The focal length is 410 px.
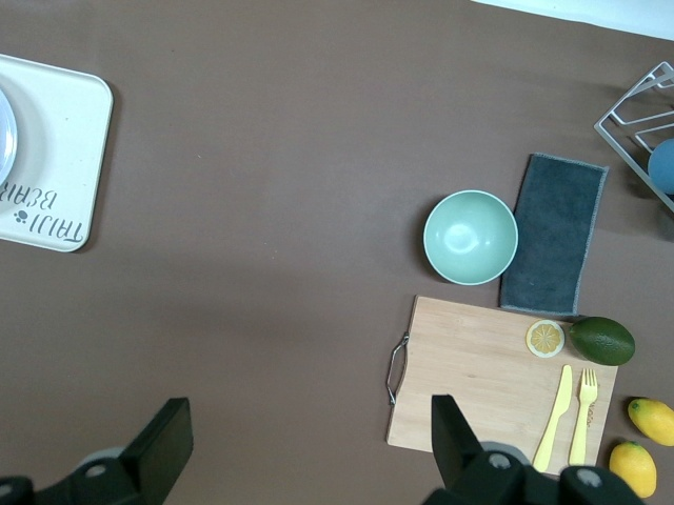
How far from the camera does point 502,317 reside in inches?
24.35

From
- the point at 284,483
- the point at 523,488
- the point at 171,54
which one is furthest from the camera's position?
the point at 284,483

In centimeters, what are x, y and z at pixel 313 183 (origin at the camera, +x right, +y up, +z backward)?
(-3.9, 10.6, -61.2)

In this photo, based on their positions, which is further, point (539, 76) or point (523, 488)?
point (539, 76)

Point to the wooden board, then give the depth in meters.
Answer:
[479,379], 0.622 meters

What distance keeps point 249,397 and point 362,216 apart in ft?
1.08

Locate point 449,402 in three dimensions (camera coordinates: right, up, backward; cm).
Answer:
(3.8, -5.1, -14.0)

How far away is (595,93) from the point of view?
2.001ft

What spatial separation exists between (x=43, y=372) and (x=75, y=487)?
2.196 ft

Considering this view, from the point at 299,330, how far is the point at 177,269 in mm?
207

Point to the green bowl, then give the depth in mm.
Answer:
[471,236], 607 mm

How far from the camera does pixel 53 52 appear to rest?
1.959ft

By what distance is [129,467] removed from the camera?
0.11m

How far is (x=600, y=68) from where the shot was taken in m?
0.61

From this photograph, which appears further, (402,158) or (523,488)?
(402,158)

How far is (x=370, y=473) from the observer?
638 millimetres

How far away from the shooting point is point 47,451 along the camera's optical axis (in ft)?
2.07

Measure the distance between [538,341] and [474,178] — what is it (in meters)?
0.27

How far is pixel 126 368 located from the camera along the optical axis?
2.050ft
